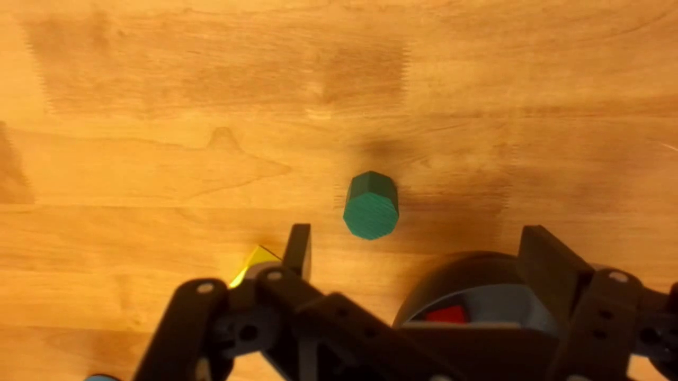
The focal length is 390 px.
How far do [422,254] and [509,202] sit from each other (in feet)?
0.266

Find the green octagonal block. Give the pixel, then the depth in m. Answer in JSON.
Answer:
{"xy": [370, 214], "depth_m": 0.273}

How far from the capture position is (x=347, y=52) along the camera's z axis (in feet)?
0.858

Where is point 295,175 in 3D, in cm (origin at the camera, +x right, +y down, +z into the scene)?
(-3.6, -1.3, 30.8)

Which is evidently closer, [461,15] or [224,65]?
[461,15]

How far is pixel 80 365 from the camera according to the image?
44.9 centimetres

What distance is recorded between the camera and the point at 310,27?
0.257 m

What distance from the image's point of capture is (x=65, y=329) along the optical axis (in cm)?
42.2

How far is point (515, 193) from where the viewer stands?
0.295 m

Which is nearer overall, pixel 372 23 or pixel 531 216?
pixel 372 23

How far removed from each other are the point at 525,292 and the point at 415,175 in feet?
0.468

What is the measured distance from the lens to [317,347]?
0.096 meters

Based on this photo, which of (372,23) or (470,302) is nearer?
(372,23)

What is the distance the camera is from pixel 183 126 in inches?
11.73

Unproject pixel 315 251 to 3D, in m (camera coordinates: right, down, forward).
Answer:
(-0.021, 0.051, 0.340)

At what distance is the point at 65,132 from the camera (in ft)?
1.018

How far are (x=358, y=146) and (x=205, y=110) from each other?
0.118 meters

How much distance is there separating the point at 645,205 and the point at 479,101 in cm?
15.1
